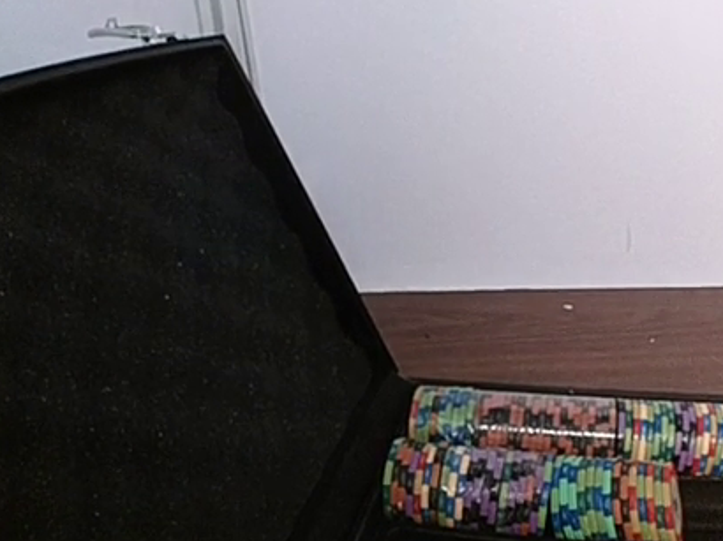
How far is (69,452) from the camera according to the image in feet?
0.501

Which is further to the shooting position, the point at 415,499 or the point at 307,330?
the point at 307,330

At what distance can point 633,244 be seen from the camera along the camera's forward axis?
45.8cm

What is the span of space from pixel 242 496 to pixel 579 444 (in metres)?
0.150

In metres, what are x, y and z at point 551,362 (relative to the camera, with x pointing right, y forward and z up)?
(0.126, 0.378, -0.060)

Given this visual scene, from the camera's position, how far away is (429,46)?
0.434 m

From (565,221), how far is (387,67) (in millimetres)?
188

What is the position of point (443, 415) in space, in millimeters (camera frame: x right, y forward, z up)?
(39, 274, -68)

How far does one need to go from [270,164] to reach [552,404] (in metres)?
0.180

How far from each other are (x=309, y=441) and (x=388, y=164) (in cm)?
28.0

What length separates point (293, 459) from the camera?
0.240m

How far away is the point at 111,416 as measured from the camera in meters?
0.170

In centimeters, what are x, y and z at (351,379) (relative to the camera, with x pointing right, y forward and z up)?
(-0.5, 30.0, -5.6)

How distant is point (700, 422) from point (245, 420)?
20.4cm

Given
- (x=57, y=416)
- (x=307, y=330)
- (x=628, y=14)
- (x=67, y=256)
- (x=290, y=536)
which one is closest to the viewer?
(x=57, y=416)

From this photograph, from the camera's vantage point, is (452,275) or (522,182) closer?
(522,182)

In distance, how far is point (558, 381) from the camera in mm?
356

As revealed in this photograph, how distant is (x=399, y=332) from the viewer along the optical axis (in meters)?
0.438

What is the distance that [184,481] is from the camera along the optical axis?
0.186 m

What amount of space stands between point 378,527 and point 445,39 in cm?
35.1

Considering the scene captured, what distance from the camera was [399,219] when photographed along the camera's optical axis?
494 mm

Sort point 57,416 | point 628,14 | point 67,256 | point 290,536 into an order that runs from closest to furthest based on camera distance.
point 57,416 < point 67,256 < point 290,536 < point 628,14
